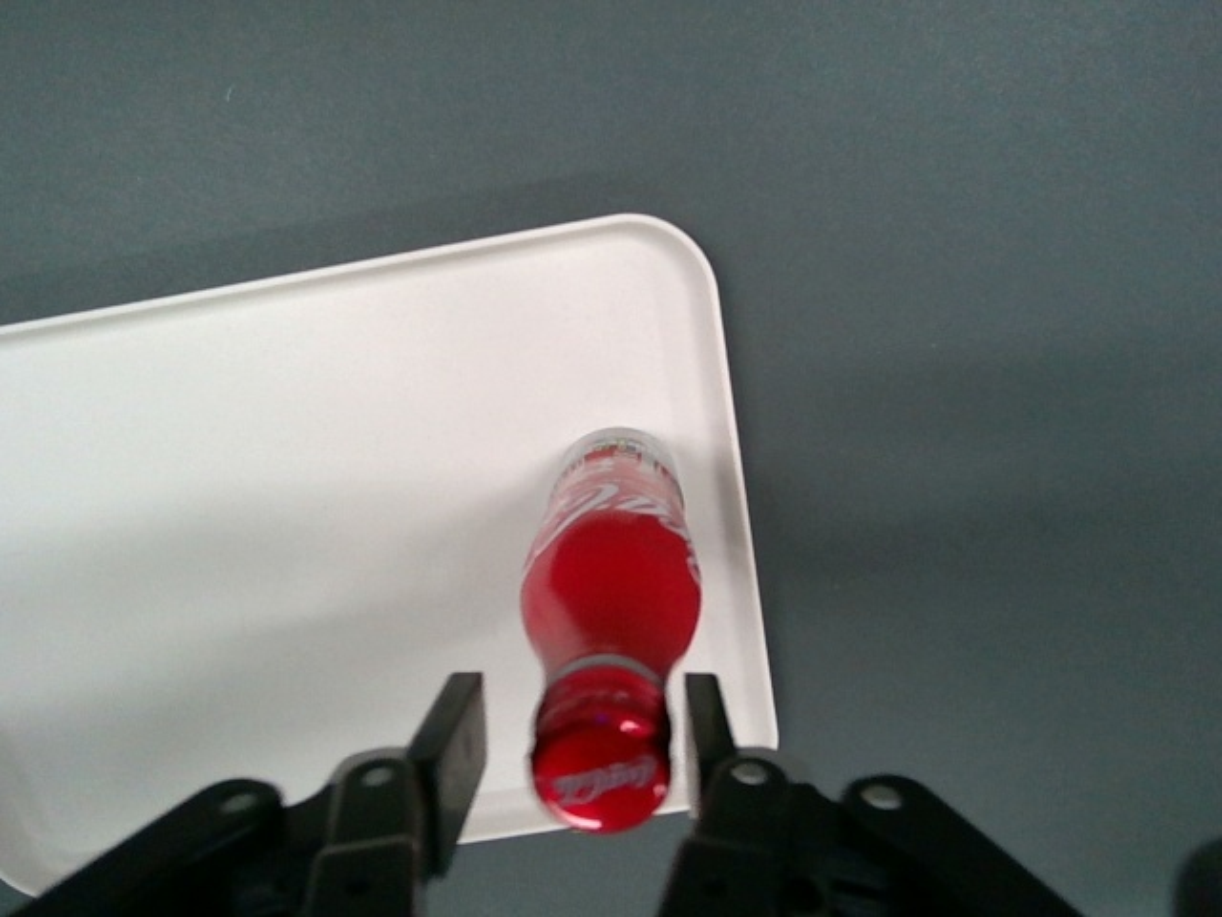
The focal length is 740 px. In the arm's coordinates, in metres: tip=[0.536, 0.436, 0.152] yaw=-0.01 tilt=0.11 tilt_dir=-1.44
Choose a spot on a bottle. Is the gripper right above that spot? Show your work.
Bottle: at (613, 574)
Where the gripper would land: (573, 712)
Offset right in the image ≈ 0.009 m
Offset up in the image ≈ 0.019 m
Image right, in the arm's axes = (cos(yaw), sin(yaw)) = (cos(-0.01), sin(-0.01)) = (1.000, -0.010)
Image up, in the arm's axes = (-sin(yaw), cos(yaw)) = (0.010, 1.000)
Move = offset right × image right + offset up × image up = 0.009 × (1.000, -0.010) + 0.019 × (0.010, 1.000) = (0.009, 0.019) m
Target = tip + move = (0.536, 0.436) + (0.009, 0.019) = (0.545, 0.455) m
Length of the move = √(0.009² + 0.019²) = 0.021 m
Lined up (within 0.02 m)? 0.021 ≥ 0.02, so no
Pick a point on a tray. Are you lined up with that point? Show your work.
Tray: at (273, 491)
Where the gripper would land: (573, 712)
Offset right in the image ≈ -0.136 m
Offset up in the image ≈ 0.006 m
Image right, in the arm's axes = (cos(yaw), sin(yaw)) = (cos(-0.01), sin(-0.01)) = (1.000, -0.010)
Image up, in the arm's axes = (-sin(yaw), cos(yaw)) = (0.010, 1.000)
Move = offset right × image right + offset up × image up = -0.136 × (1.000, -0.010) + 0.006 × (0.010, 1.000) = (-0.136, 0.007) m
Target = tip + move = (0.536, 0.436) + (-0.136, 0.007) = (0.400, 0.443) m
Length of the move = √((-0.136)² + 0.007²) = 0.136 m
Lined up (within 0.02 m)? 0.136 ≥ 0.02, so no
